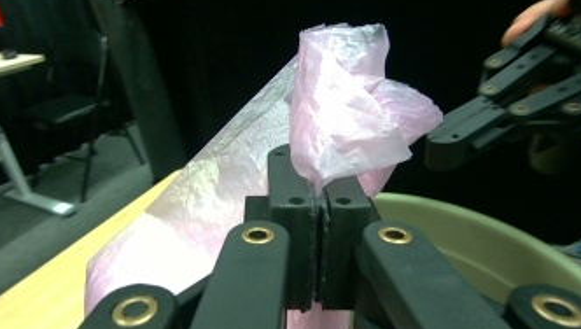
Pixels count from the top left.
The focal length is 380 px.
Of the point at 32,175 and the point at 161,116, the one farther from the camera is the point at 32,175.
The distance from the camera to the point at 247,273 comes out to 0.06 m.
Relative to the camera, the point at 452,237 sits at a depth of 0.24 m.
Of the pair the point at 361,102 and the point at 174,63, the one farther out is the point at 174,63.
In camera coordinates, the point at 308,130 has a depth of 0.10 m.
